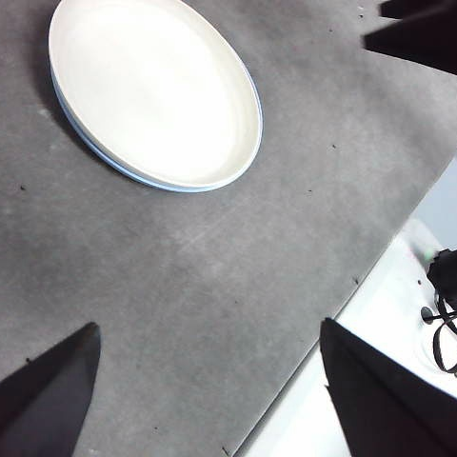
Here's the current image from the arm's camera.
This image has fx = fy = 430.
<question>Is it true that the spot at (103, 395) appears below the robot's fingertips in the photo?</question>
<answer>yes</answer>
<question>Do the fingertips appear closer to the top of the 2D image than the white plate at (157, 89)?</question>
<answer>no</answer>
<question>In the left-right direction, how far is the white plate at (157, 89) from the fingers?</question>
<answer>left by 5.2cm</answer>
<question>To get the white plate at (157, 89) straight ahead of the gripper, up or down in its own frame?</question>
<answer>up</answer>
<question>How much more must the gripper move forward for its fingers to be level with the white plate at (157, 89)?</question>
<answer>~31.9cm</answer>
